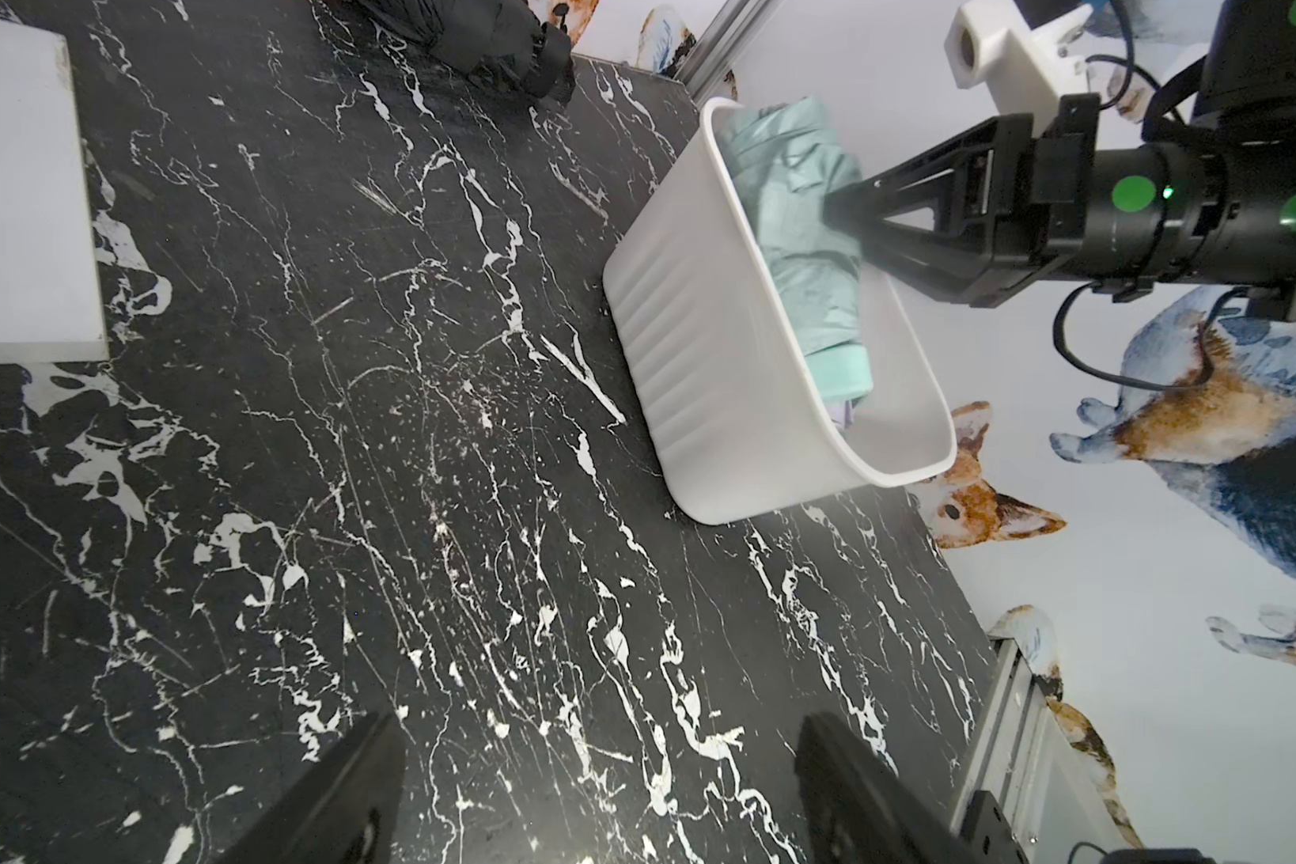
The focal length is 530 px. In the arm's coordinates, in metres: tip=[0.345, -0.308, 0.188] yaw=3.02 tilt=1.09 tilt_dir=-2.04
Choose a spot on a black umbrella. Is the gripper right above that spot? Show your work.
Black umbrella: at (465, 18)
Going straight down, the gripper lands at: (372, 752)
Gap right in the picture ≈ -0.038 m, after correcting for the viewing angle (in raw pixels, the point is right of the landing spot)
Gap up in the picture ≈ 0.409 m
Picture right, in the arm's axes = (cos(yaw), sin(yaw)) = (cos(3.02), sin(3.02)) = (-0.993, 0.121)
Picture up, in the arm's axes = (-sin(yaw), cos(yaw)) = (-0.121, -0.993)
Move = gap right × picture right + gap up × picture up = -0.038 × (-0.993, 0.121) + 0.409 × (-0.121, -0.993) = (-0.012, -0.411) m
Target = tip + move = (0.345, -0.308) + (-0.012, -0.411) = (0.333, -0.719) m
Length of the move = √((-0.012)² + (-0.411)²) = 0.411 m
Lined up (within 0.02 m)? 0.411 ≥ 0.02, so no
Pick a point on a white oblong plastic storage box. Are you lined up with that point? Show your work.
White oblong plastic storage box: at (756, 453)
Going straight down, the gripper lands at: (372, 752)
Gap right in the picture ≈ 0.156 m
Gap up in the picture ≈ 0.137 m
Picture right, in the arm's axes = (cos(yaw), sin(yaw)) = (cos(3.02), sin(3.02)) = (-0.993, 0.121)
Picture up, in the arm's axes = (-sin(yaw), cos(yaw)) = (-0.121, -0.993)
Move = gap right × picture right + gap up × picture up = 0.156 × (-0.993, 0.121) + 0.137 × (-0.121, -0.993) = (-0.171, -0.117) m
Target = tip + move = (0.345, -0.308) + (-0.171, -0.117) = (0.174, -0.425) m
Length of the move = √((-0.171)² + (-0.117)²) = 0.207 m
Lined up (within 0.02 m)? 0.207 ≥ 0.02, so no
